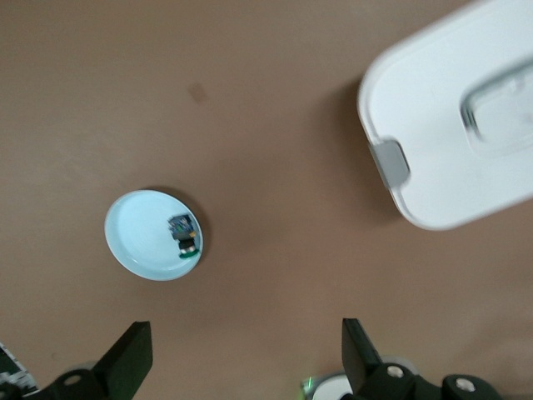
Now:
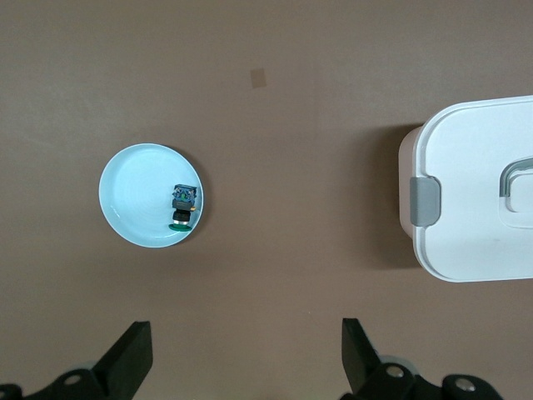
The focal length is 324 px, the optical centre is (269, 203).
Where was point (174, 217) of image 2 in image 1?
[180, 248]
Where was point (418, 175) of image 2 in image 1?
[373, 142]
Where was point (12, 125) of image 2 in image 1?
[19, 219]
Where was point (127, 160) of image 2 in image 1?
[120, 212]
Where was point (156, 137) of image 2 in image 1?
[135, 183]
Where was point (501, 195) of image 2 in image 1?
[468, 128]
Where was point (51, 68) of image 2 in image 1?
[23, 160]
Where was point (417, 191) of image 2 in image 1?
[378, 158]
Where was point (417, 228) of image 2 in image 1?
[392, 190]
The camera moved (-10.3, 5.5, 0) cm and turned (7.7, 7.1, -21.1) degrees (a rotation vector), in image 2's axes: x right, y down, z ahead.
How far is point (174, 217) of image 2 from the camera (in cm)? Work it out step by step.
Same point in image 1: (180, 248)
Lens distortion: small
Without the rotation = (180, 248) rotated by (-7.7, -7.1, 21.1) degrees = (114, 250)
Disparity in x = 114 - 174 = -60 px
Pixels from centre = 114 - 269 = -155 px
Depth = (focal length × move right - pixels from centre × move ahead) / disparity = (324 × (-10.3) - (-155) × 0) / (-60) = (-3337.2 - 0) / (-60) = -3337.2 / (-60) = 55.6 cm
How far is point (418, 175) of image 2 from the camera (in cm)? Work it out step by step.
Same point in image 1: (373, 142)
Lens distortion: small
Without the rotation = (373, 142) rotated by (-7.7, -7.1, 21.1) degrees = (337, 219)
Disparity in x = 337 - 418 = -81 px
Pixels from centre = 337 - 269 = 68 px
Depth = (focal length × move right - pixels from centre × move ahead) / disparity = (324 × (-10.3) - 68 × 0) / (-81) = (-3337.2 - 0) / (-81) = -3337.2 / (-81) = 41.2 cm
